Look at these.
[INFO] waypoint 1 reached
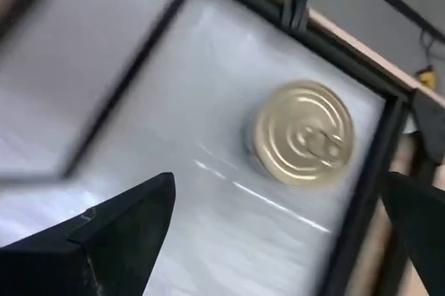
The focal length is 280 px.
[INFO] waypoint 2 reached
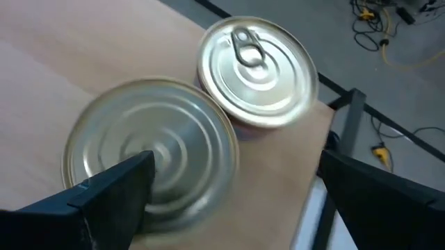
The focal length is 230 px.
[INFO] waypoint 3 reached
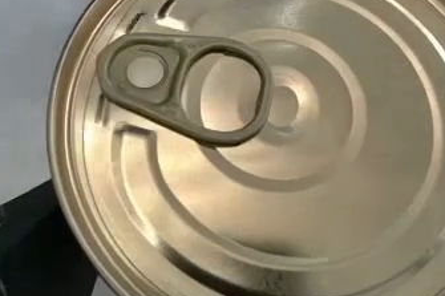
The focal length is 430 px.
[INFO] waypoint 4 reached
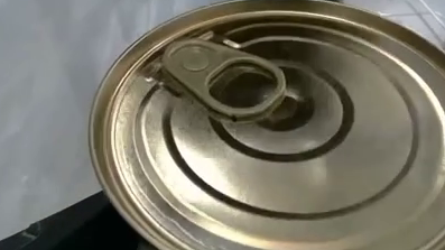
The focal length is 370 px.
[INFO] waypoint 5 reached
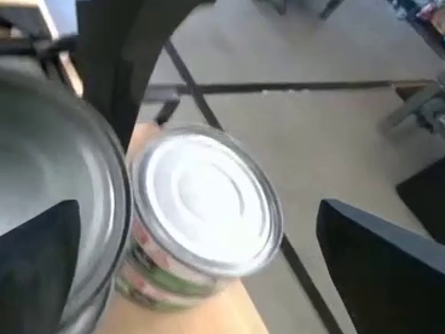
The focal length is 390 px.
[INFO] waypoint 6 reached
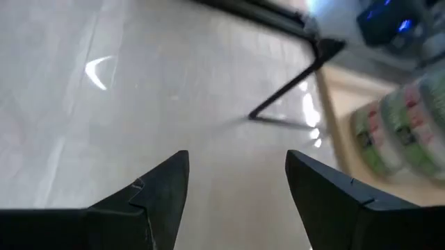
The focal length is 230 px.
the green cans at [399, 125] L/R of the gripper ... right
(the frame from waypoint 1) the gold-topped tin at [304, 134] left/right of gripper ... right
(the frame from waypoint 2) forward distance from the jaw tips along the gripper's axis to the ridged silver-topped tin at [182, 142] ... 1.5 cm
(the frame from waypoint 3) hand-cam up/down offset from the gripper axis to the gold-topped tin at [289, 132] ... up by 2.0 cm
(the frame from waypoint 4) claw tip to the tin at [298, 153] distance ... 3.4 cm
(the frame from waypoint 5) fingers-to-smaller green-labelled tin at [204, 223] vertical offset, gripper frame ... down by 4.2 cm
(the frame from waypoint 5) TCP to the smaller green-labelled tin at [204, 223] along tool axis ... 7.1 cm
